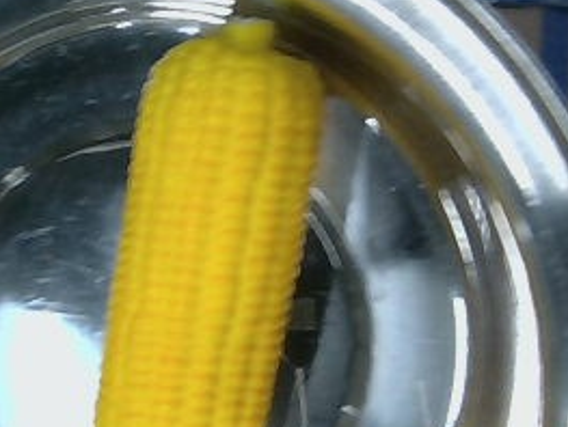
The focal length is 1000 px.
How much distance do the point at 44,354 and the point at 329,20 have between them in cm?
14.9

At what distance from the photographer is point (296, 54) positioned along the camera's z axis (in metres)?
0.245

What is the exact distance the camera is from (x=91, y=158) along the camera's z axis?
0.303 m

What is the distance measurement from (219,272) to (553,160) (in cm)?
7.9

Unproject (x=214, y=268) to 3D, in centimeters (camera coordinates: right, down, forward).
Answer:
(-1.6, 1.3, 23.8)

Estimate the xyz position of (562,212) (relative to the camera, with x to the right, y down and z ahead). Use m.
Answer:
(0.056, 0.000, 0.211)

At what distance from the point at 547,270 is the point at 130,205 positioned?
0.325 ft

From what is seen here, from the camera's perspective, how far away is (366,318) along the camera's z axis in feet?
0.955

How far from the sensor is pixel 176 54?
24.2 cm

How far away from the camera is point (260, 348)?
24.5 centimetres

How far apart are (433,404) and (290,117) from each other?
9.1cm

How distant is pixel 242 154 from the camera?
23.5 centimetres

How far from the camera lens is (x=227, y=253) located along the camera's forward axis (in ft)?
0.780

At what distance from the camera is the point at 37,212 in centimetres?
30.7

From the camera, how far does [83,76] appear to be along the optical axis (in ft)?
0.930

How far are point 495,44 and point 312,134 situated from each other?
0.168ft

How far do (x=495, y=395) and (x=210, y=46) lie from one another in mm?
106

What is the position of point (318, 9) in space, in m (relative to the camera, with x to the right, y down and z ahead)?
(0.008, -0.045, 0.223)
